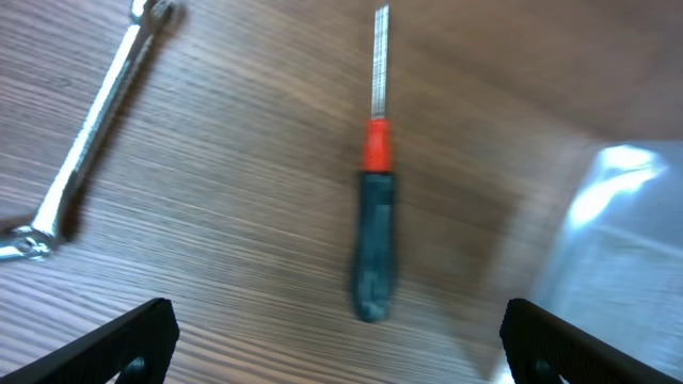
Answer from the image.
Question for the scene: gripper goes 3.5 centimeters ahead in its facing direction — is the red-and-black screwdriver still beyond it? Yes.
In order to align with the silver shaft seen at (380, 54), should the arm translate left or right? Right.
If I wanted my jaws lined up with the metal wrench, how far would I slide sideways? 14 centimeters to the left.
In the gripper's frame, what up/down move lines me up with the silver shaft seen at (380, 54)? 6 centimeters up.
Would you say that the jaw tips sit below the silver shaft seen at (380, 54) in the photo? Yes.
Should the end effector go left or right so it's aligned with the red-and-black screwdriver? Right.
